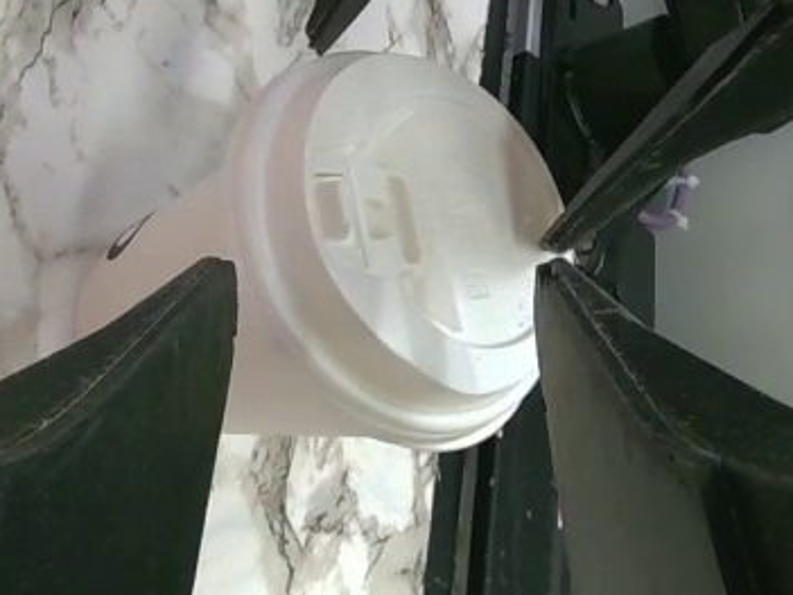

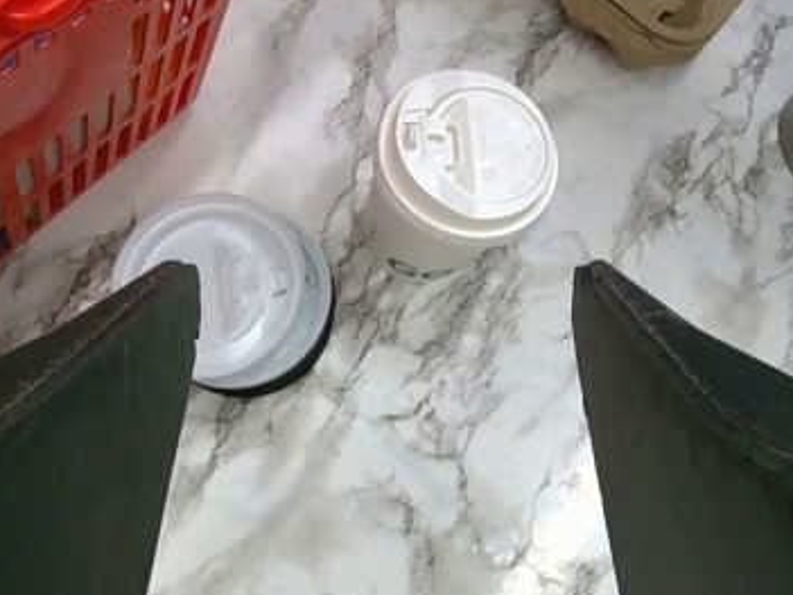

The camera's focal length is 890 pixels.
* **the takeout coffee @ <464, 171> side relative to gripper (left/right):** right
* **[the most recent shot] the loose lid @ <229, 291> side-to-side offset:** 8.7 centimetres to the left
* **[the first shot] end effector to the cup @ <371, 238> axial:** 2.1 centimetres
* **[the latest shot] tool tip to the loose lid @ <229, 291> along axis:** 15.3 centimetres
